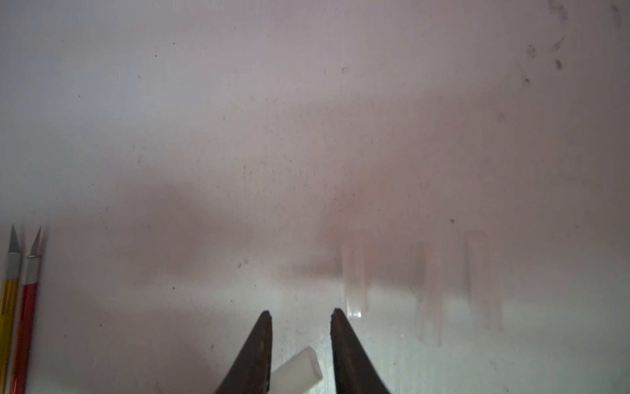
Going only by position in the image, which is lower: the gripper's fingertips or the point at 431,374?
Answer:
the point at 431,374
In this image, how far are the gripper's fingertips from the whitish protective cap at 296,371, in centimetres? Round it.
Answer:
7 cm
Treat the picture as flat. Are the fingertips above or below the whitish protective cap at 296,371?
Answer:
above
